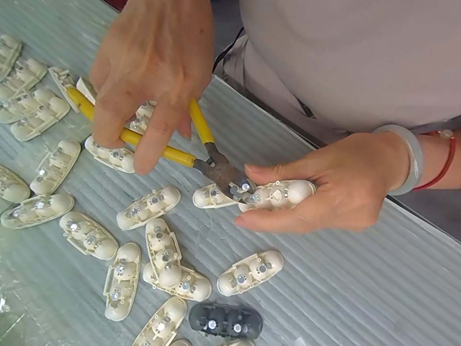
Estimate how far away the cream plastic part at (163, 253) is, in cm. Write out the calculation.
Edge pixels: (157, 218), (172, 287)
Physical size ≈ 6.4 cm
Size in pixels = sqrt((172 - 157)^2 + (287 - 218)^2) = 71 px
Focal length ≈ 230 px
Depth = focal length * physical size / size in pixels = 230 * 6.4 / 71 = 20.7 cm
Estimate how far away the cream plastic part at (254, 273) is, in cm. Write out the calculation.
Edge pixels: (217, 289), (282, 256)
Physical size ≈ 6.6 cm
Size in pixels = sqrt((282 - 217)^2 + (289 - 256)^2) = 73 px
Depth = focal length * physical size / size in pixels = 230 * 6.6 / 73 = 20.8 cm
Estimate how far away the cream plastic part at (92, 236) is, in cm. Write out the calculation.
Edge pixels: (63, 216), (114, 257)
Physical size ≈ 6.2 cm
Size in pixels = sqrt((114 - 63)^2 + (257 - 216)^2) = 65 px
Depth = focal length * physical size / size in pixels = 230 * 6.2 / 65 = 21.9 cm
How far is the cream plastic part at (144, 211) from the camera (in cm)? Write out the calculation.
Edge pixels: (119, 227), (178, 190)
Physical size ≈ 6.9 cm
Size in pixels = sqrt((178 - 119)^2 + (227 - 190)^2) = 70 px
Depth = focal length * physical size / size in pixels = 230 * 6.9 / 70 = 22.7 cm
